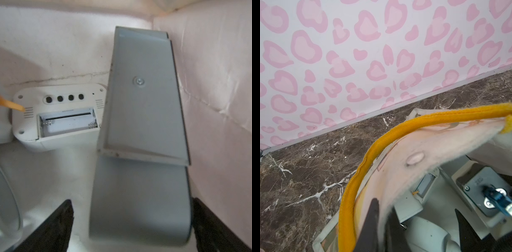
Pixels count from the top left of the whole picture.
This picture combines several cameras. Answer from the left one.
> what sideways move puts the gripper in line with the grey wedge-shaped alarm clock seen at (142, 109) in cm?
right 0.5 centimetres
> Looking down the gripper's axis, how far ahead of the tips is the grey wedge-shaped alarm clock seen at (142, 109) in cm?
about 0.9 centimetres
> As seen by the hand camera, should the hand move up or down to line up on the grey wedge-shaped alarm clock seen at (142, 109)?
up
